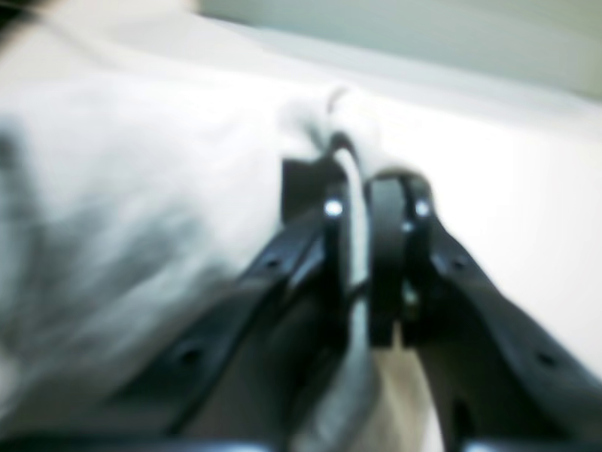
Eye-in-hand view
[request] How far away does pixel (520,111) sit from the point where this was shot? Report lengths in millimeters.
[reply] Roughly 578 millimeters
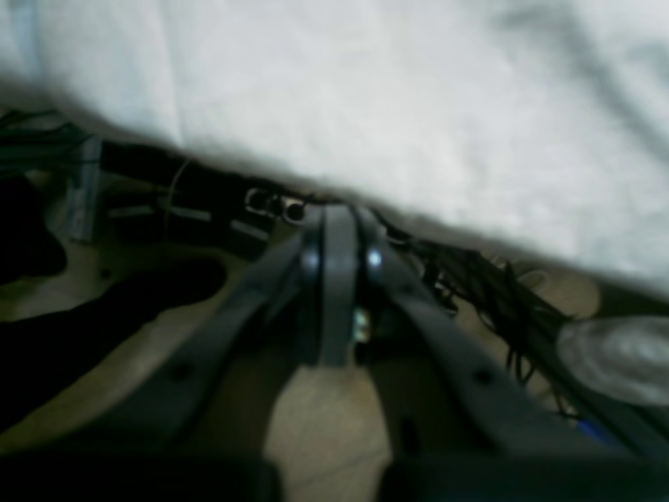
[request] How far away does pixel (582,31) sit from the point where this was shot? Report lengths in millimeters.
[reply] Roughly 124 millimeters
